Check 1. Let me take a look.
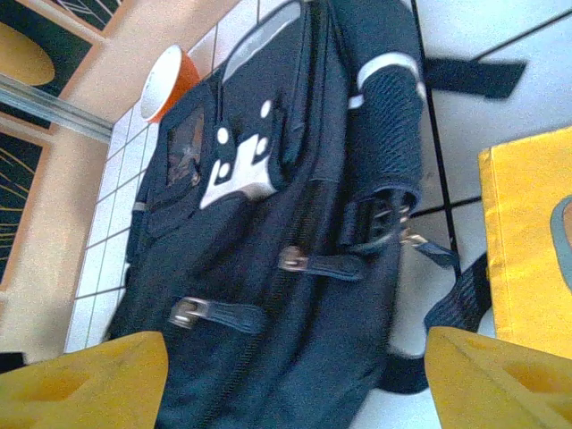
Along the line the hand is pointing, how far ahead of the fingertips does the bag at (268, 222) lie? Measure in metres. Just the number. 0.122
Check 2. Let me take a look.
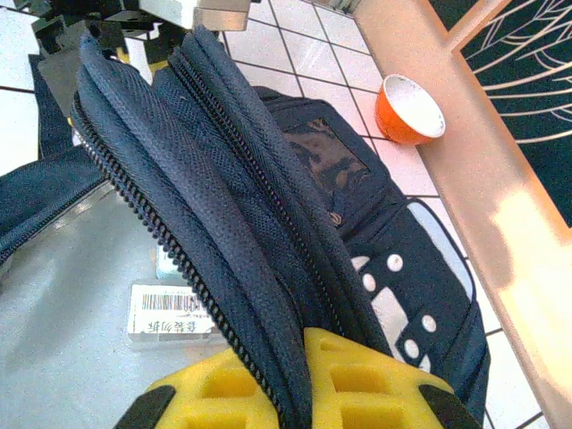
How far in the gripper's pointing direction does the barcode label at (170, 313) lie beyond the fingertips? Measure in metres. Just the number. 0.107
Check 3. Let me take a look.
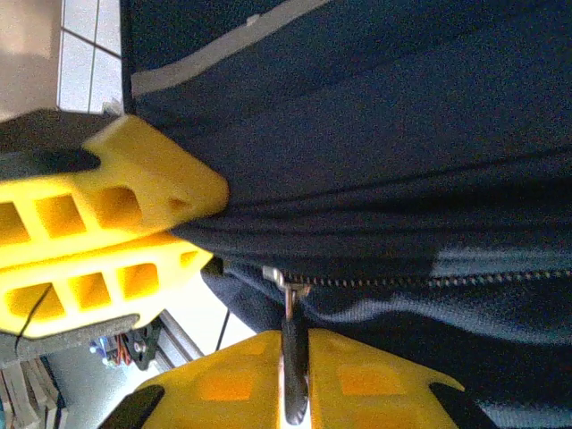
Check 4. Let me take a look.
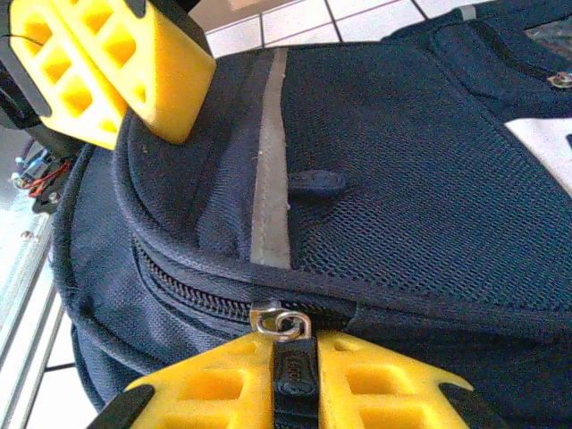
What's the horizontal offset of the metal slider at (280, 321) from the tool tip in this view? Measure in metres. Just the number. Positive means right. -0.003
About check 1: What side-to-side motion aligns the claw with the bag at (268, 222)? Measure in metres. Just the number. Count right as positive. -0.013
